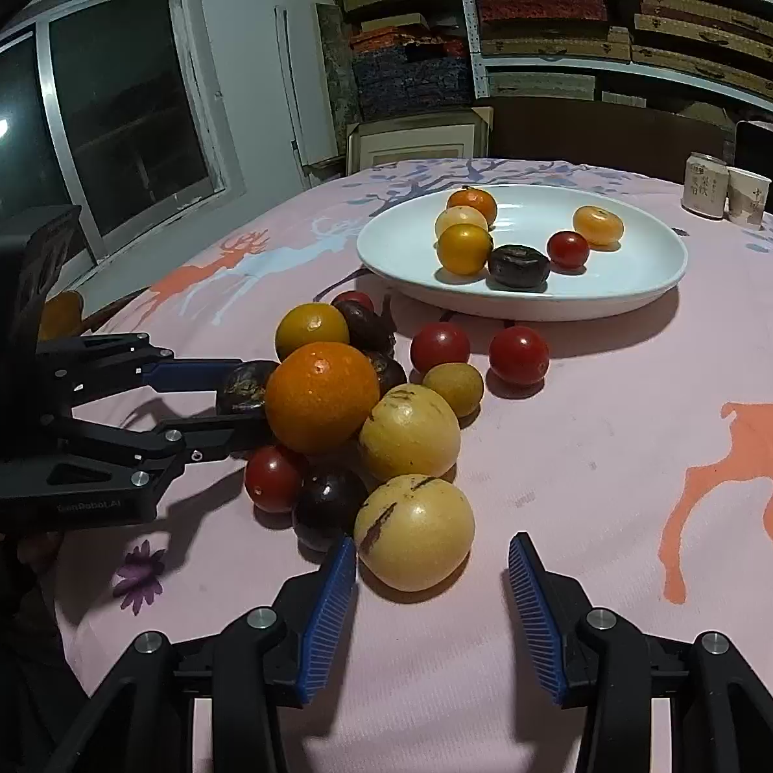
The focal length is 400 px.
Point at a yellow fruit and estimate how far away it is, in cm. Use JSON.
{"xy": [415, 528], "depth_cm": 11.9}
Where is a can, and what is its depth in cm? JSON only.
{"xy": [707, 177], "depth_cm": 35.1}
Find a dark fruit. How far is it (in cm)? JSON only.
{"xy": [519, 268], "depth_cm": 23.2}
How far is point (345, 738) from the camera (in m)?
0.098
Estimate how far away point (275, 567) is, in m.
0.144
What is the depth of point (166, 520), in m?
0.159
